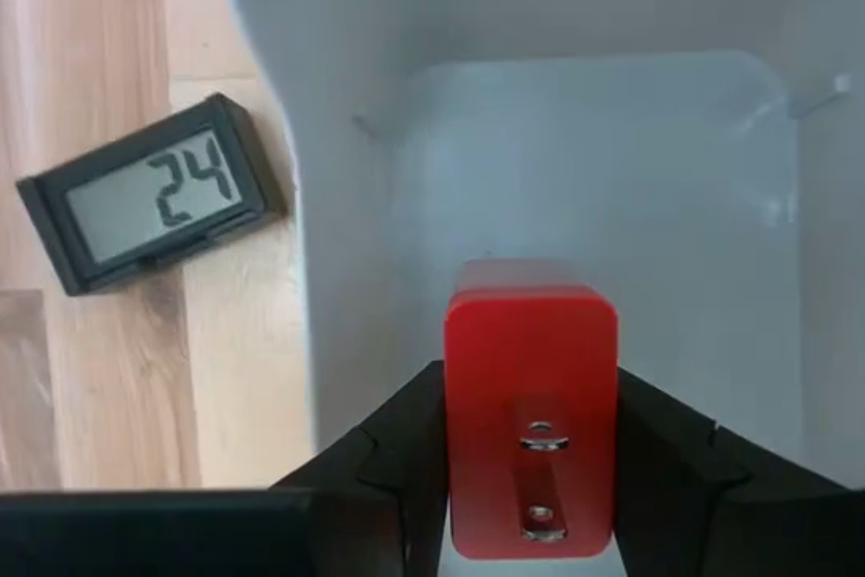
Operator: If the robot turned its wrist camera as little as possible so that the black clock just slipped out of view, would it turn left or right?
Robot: right
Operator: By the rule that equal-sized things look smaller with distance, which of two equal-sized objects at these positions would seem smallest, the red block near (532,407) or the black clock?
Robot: the black clock
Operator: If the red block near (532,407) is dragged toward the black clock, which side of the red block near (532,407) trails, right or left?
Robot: right
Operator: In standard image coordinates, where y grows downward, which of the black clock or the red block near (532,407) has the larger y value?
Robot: the red block
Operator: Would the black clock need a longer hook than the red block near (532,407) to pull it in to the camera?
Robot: yes
